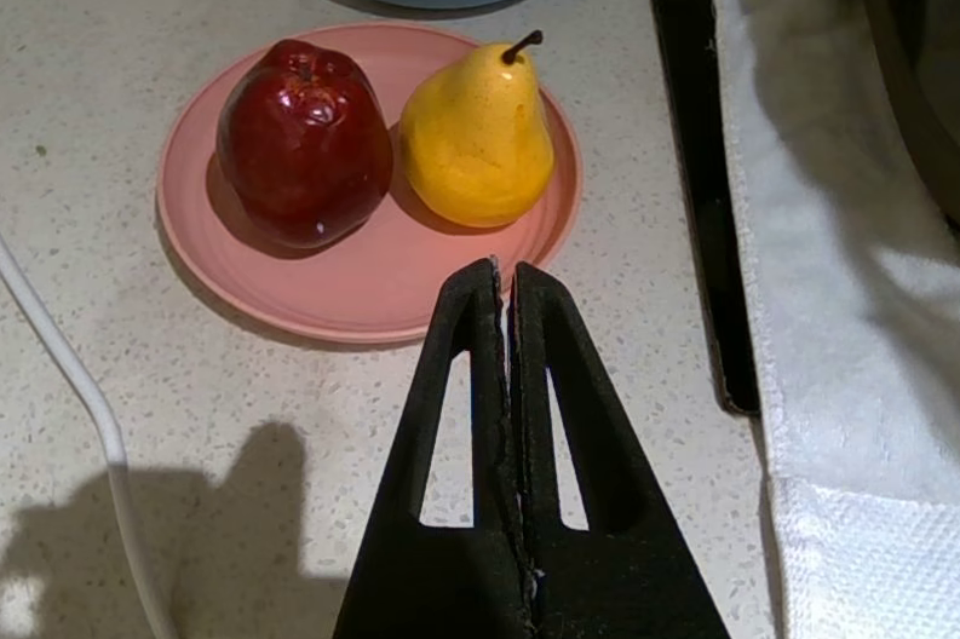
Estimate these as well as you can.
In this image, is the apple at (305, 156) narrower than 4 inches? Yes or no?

Yes.

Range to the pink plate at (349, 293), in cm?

That's 35.8 centimeters.

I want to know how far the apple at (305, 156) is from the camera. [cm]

31.8 centimeters.

